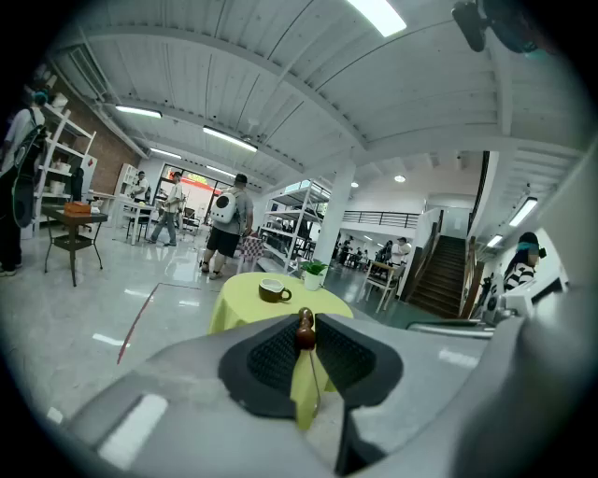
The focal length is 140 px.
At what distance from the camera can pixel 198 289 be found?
1454mm

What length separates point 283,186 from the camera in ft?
13.584

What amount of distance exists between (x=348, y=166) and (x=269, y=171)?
2736 millimetres

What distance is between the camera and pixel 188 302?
45.98 inches

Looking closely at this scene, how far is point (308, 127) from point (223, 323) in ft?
8.749

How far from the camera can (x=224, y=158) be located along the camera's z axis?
361.7cm

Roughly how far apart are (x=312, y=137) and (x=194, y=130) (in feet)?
9.179

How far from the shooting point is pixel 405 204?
4.844 m

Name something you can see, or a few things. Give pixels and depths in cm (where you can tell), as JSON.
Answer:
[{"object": "cup", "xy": [273, 292], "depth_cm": 49.6}, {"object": "thin spoon", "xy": [306, 335]}]

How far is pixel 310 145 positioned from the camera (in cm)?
239.7

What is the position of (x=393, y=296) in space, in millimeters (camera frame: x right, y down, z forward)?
(2068, 1244, 2723)

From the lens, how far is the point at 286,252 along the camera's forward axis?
7.692 ft

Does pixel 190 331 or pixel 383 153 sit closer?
pixel 190 331

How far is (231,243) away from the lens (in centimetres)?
190.3

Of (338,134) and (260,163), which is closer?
(338,134)

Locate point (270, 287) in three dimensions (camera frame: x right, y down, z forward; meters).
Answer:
(-0.119, 0.176, 0.517)

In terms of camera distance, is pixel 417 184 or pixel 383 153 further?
pixel 417 184

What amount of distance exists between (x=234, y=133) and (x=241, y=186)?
154.6 centimetres
